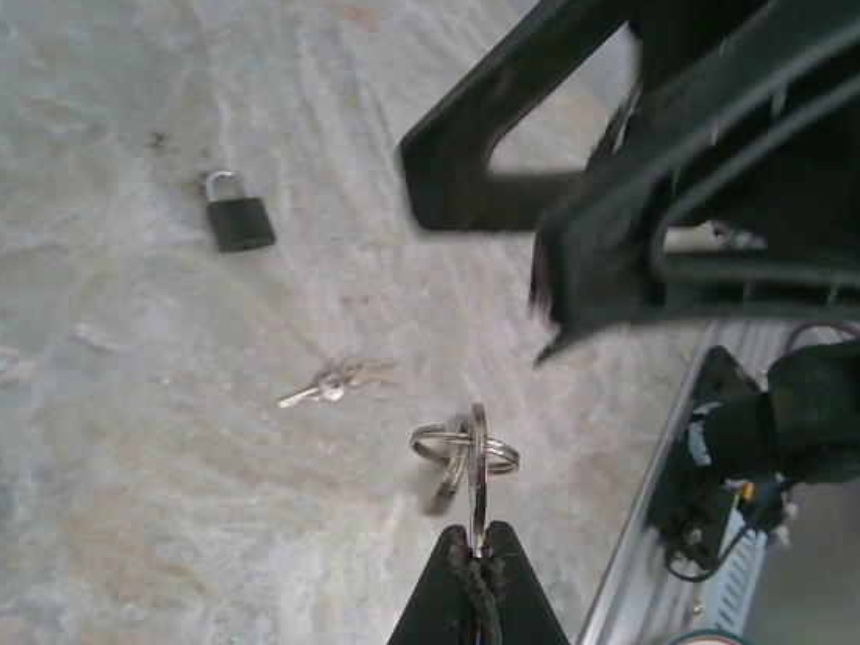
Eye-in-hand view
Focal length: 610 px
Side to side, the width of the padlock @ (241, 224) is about 1.2 in.
